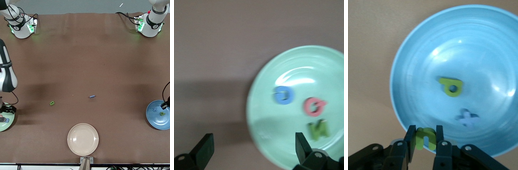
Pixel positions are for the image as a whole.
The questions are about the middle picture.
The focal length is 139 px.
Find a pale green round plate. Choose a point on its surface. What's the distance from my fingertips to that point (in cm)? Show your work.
Where the fingertips would meet: at (254, 135), depth ≈ 16.4 cm
Pale green round plate: at (341, 91), depth ≈ 23.2 cm
Ahead = object depth - fingertip depth = 23.2 - 16.4 = 6.8 cm
Right of the fingertips ≈ 14.3 cm
Down from the fingertips ≈ -4.8 cm
Total distance = √(ahead² + right² + down²) = √(6.8² + 14.3² + (-4.8)²) = 16.5 cm
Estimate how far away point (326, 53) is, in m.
0.22
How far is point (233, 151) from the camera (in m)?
0.23
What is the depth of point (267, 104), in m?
0.22
